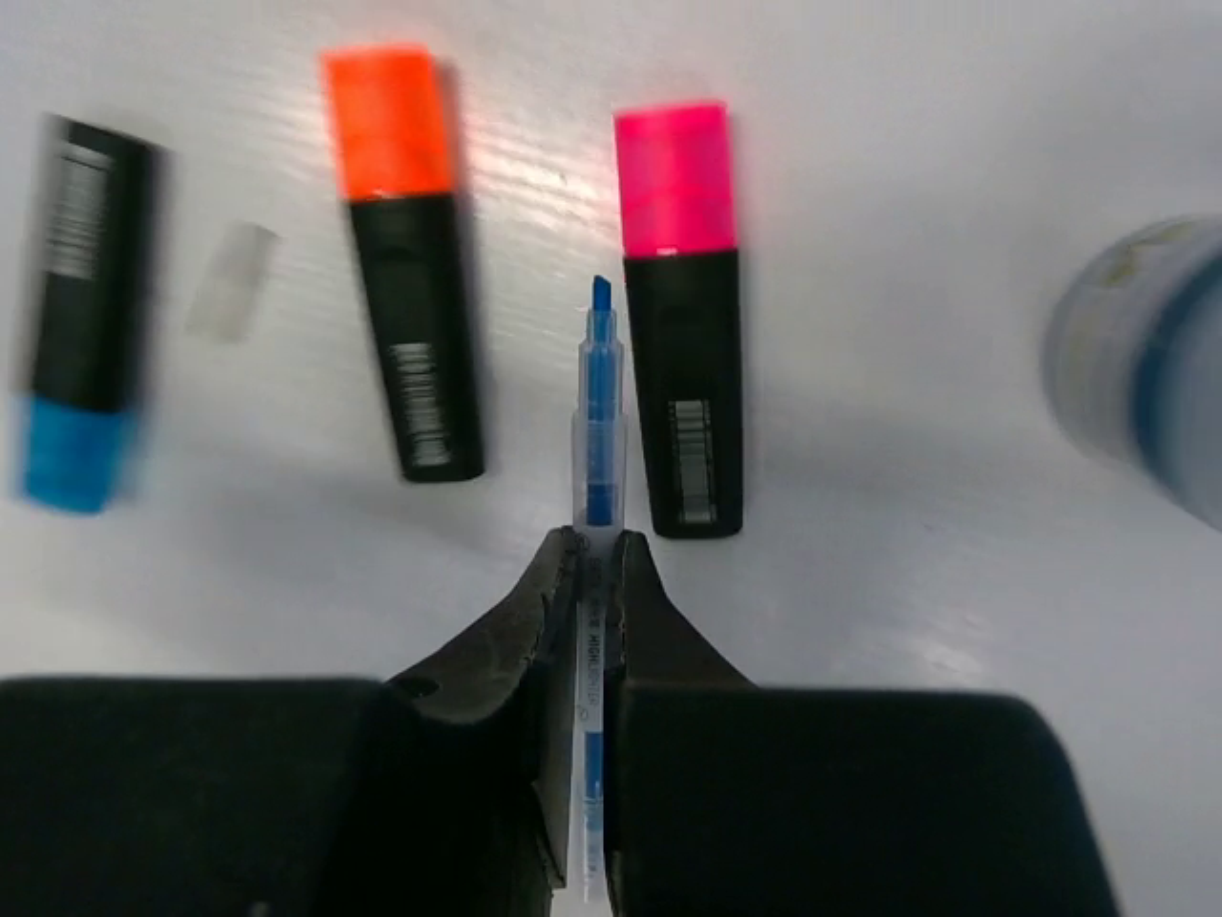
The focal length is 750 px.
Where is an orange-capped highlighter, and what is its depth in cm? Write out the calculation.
Pixel: (388, 109)
Opposite edges: (377, 48), (441, 479)
Size in pixels = sqrt((441 - 377)**2 + (479 - 48)**2) = 436 px
True size ~ 10.4 cm
Distance from the camera = focal length * true size / size in pixels = 750 * 10.4 / 436 = 17.9 cm
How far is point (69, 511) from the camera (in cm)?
21.2
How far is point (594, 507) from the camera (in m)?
0.14
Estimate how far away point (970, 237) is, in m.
0.18
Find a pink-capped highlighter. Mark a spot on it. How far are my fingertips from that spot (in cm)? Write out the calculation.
Where the fingertips would meet: pixel (598, 549), depth ~ 14.9 cm
Pink-capped highlighter: pixel (676, 186), depth ~ 16.9 cm
Ahead = object depth - fingertip depth = 16.9 - 14.9 = 2.0 cm
Right of the fingertips ~ 1.7 cm
Down from the fingertips ~ -7.9 cm
Straight-line distance = sqrt(ahead**2 + right**2 + down**2) = sqrt(2.0**2 + 1.7**2 + (-7.9)**2) = 8.3 cm
